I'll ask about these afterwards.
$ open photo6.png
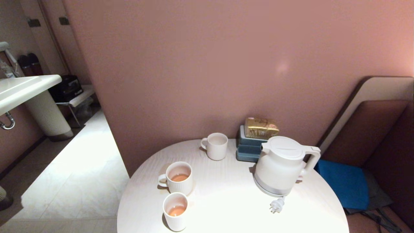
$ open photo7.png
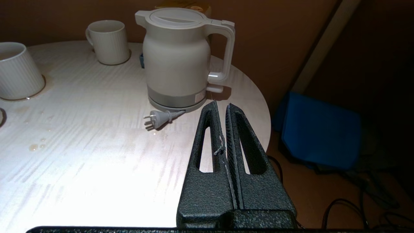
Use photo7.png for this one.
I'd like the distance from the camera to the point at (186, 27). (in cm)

33.6

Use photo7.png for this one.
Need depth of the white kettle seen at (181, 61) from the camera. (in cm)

37.0

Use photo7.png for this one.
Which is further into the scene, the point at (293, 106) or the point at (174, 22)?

point at (293, 106)

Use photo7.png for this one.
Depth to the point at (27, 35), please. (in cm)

67.1

